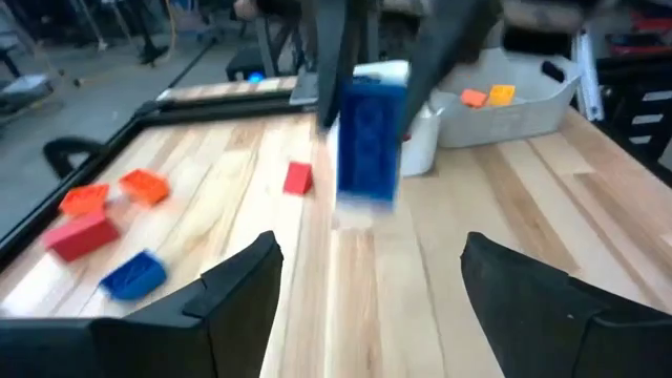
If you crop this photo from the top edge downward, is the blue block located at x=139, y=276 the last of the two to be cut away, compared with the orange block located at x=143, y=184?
yes
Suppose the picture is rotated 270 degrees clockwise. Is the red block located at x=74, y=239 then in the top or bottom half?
bottom
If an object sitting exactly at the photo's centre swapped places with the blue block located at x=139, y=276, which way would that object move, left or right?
left
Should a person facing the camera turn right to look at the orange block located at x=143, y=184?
yes
